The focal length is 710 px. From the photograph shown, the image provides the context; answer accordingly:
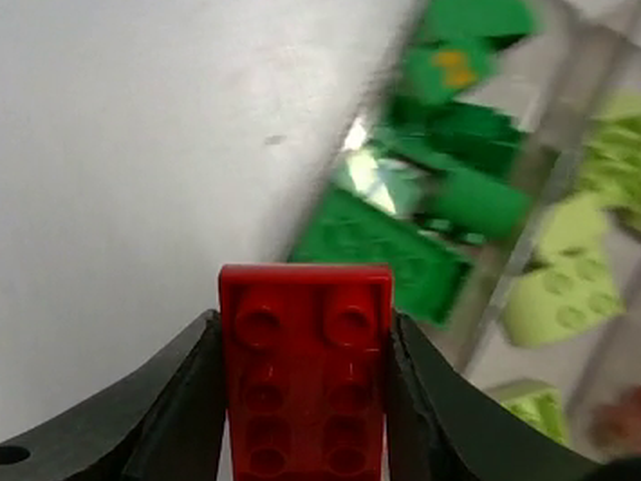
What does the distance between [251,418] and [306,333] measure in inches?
0.87

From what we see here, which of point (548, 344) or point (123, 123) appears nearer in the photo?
point (123, 123)

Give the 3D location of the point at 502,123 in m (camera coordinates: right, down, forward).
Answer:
(0.077, -0.049, 0.296)

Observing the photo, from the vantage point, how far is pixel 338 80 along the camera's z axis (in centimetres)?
31.5

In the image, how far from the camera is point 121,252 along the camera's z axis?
0.306 meters

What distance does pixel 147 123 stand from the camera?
0.306 m

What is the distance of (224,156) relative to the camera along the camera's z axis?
310mm

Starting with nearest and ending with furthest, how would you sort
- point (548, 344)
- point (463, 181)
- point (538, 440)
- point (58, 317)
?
point (538, 440), point (463, 181), point (58, 317), point (548, 344)

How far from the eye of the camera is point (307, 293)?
13.5 cm

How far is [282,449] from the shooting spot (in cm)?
14.4

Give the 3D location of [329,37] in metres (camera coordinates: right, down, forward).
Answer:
(0.004, -0.090, 0.315)

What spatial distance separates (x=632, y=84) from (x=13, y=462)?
329mm

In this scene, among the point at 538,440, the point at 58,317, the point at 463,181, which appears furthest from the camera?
the point at 58,317

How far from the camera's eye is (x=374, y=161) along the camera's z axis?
29.0 centimetres

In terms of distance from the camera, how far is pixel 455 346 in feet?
0.964

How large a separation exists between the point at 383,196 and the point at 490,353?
0.097 m

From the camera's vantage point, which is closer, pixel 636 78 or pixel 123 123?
pixel 123 123

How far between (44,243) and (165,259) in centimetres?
5.1

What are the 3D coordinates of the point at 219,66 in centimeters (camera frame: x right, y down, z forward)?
(-4.4, -7.6, 31.0)

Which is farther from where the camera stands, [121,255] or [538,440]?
[121,255]

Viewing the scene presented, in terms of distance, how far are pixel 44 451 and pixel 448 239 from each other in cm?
23.3

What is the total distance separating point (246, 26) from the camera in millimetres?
310

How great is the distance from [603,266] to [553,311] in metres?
0.030
